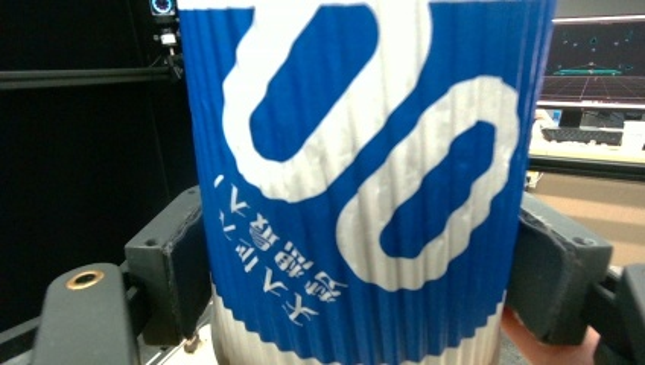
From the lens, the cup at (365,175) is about 0.052 m away.
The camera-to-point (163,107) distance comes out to 1.115 m.
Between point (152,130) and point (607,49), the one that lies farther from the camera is point (607,49).
